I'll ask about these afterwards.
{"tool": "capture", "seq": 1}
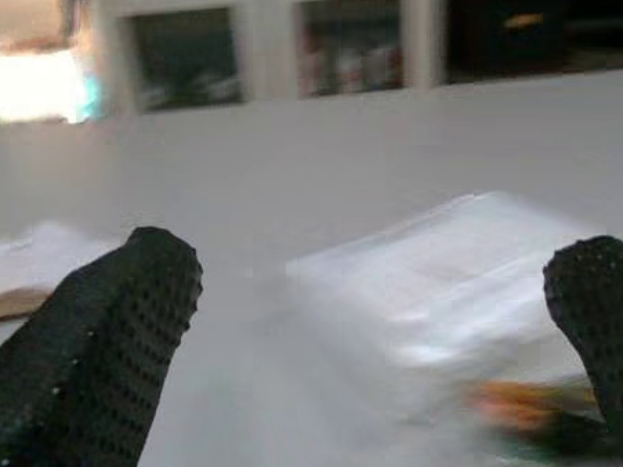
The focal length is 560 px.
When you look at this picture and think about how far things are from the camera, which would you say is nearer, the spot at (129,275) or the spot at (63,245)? the spot at (129,275)
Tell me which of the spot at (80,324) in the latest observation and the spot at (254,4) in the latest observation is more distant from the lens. the spot at (254,4) in the latest observation
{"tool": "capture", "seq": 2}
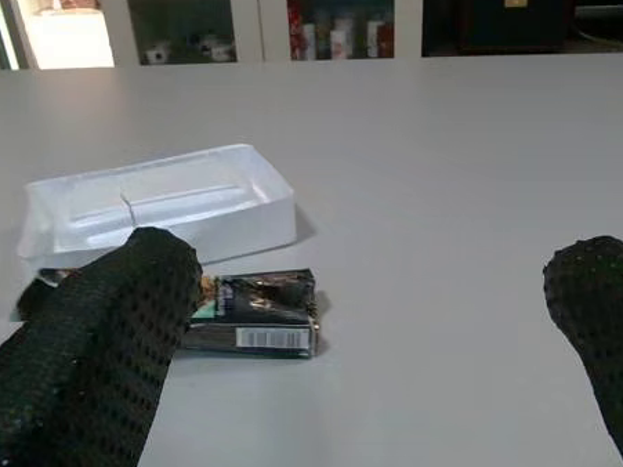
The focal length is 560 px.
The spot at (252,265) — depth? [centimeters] about 29.9 centimeters
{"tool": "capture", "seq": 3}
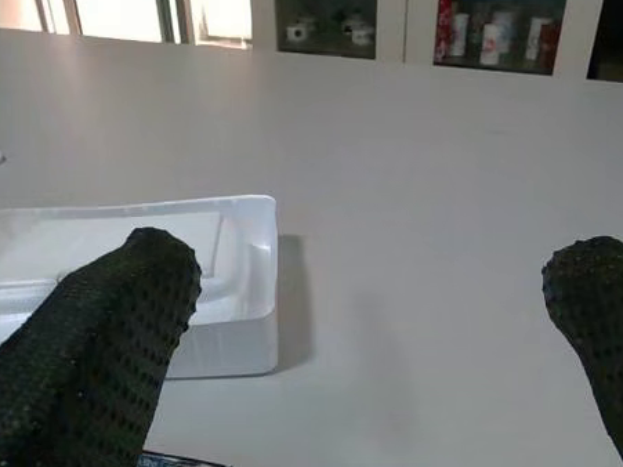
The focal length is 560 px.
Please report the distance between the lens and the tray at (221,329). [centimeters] about 21.9 centimeters
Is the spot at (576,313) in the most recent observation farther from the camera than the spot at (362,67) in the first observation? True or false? false
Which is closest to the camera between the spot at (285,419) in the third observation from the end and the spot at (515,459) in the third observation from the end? the spot at (515,459) in the third observation from the end
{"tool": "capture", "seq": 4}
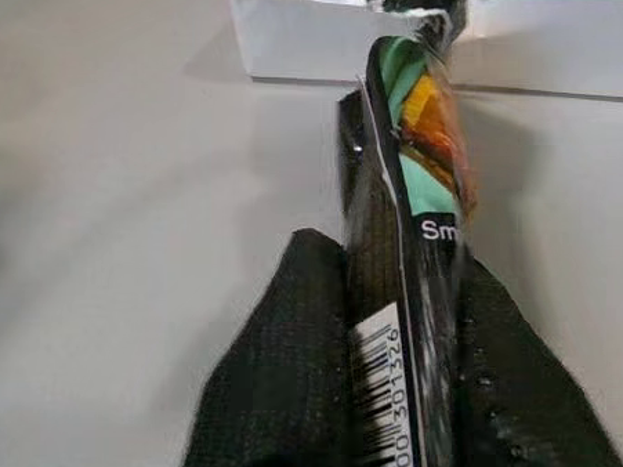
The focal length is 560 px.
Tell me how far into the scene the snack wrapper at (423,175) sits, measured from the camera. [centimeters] about 8.1 centimeters
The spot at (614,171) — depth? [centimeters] about 14.1 centimeters
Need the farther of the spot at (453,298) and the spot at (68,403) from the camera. the spot at (68,403)
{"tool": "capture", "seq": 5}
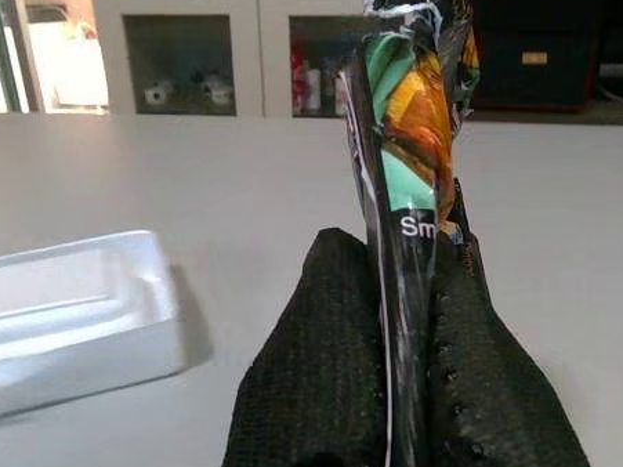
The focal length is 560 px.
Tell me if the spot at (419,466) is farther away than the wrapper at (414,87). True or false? false
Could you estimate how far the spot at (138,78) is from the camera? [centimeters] about 112.0 centimeters
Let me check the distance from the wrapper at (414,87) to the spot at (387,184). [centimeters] about 2.3 centimeters
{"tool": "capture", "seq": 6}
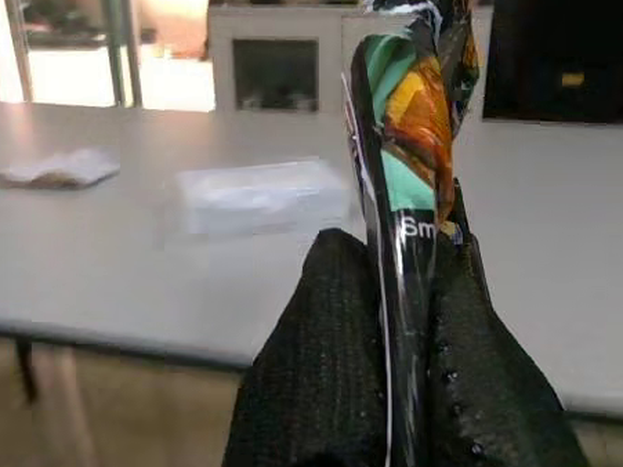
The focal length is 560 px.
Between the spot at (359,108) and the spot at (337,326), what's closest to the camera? the spot at (337,326)
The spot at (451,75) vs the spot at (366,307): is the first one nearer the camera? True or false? false
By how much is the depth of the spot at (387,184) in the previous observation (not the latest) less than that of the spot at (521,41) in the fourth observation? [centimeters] 7.6 centimeters
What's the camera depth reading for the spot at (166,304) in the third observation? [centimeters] about 9.1 centimeters
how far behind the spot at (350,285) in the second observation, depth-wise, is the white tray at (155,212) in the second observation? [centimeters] about 4.6 centimeters
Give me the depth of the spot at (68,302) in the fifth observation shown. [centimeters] about 26.5 centimeters
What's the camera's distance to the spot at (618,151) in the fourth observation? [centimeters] about 14.7 centimeters
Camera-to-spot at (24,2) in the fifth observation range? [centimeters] about 136.6 centimeters
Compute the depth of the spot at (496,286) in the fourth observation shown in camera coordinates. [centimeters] about 7.6 centimeters
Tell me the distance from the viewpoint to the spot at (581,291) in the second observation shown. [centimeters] about 9.2 centimeters
